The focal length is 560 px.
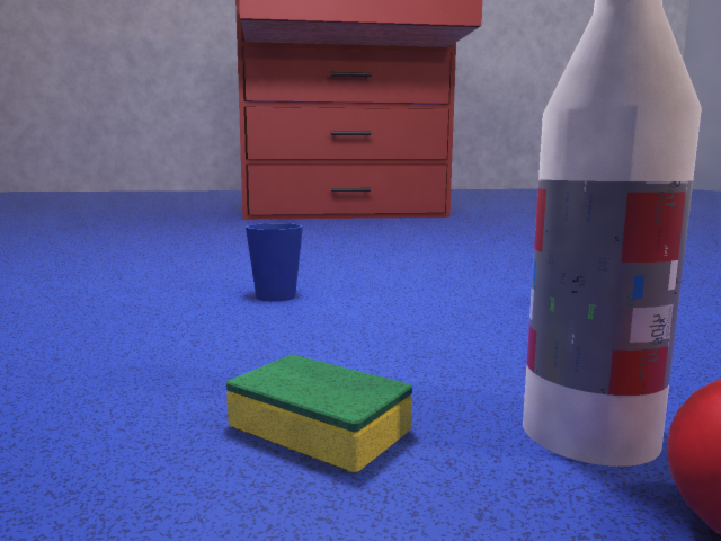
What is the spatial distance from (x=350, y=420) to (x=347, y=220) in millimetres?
1345

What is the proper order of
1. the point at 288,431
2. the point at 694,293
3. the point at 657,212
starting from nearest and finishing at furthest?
the point at 657,212 → the point at 288,431 → the point at 694,293

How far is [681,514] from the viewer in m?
0.26

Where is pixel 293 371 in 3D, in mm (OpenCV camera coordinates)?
(-43, 64, 352)

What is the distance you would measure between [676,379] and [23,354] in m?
0.52

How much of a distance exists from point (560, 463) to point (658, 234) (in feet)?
0.43

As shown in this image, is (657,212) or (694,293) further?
(694,293)

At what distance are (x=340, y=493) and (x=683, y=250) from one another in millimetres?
214

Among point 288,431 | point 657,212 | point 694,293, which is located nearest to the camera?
point 657,212

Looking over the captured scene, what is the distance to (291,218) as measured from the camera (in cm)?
164.1

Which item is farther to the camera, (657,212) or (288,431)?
(288,431)

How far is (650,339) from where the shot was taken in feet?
0.96

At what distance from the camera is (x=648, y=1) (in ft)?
0.92

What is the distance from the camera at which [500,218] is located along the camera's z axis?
169.7 centimetres

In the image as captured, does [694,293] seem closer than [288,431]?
No

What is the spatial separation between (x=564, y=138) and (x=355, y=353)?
256mm

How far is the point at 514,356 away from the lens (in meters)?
0.47

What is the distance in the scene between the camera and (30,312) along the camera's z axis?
593mm

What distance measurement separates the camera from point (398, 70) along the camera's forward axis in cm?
160.2

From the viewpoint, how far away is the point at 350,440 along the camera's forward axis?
28.6 centimetres

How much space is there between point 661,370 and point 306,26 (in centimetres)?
128.4

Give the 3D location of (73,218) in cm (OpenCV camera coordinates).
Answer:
(-86.4, -15.7, 164.9)

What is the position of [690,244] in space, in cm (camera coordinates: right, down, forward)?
(66.7, -5.4, 115.7)
